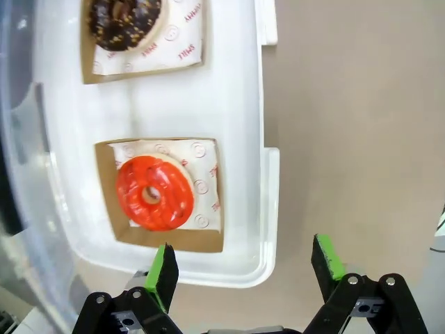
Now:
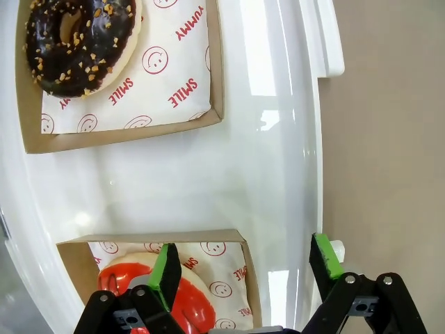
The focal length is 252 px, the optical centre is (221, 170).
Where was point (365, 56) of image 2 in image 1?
[301, 33]
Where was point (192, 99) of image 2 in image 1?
[191, 55]
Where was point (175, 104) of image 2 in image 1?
[181, 58]
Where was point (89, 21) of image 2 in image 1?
[134, 8]
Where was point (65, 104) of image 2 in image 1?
[111, 56]
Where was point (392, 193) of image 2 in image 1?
[323, 125]
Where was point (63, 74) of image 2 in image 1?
[116, 37]
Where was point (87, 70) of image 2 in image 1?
[131, 36]
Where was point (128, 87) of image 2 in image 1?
[153, 48]
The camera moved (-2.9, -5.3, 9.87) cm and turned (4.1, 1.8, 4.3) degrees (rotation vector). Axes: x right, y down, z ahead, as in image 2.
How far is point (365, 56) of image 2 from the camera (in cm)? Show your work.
Same point in image 1: (301, 33)
Lens distortion: too large to triangulate
Estimated depth ≈ 13.3 cm
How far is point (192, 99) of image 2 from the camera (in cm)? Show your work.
Same point in image 1: (191, 55)
Lens distortion: too large to triangulate
Estimated depth ≈ 14.4 cm
